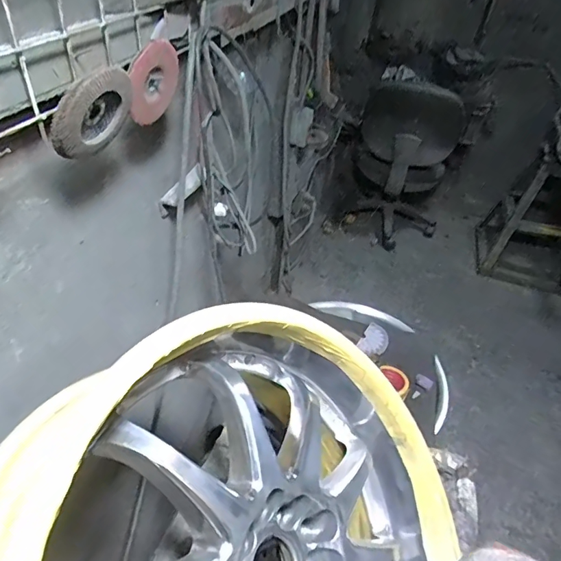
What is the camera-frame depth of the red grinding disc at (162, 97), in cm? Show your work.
Opposite edges: (152, 40), (152, 123)
Physical size parallel to the image plane ≈ 9.5 cm
Size in pixels = 123 - 40 = 83 px
Focal length ≈ 440 px
Distance from the camera = focal length · physical size / size in pixels = 440 · 9.5 / 83 = 50.4 cm
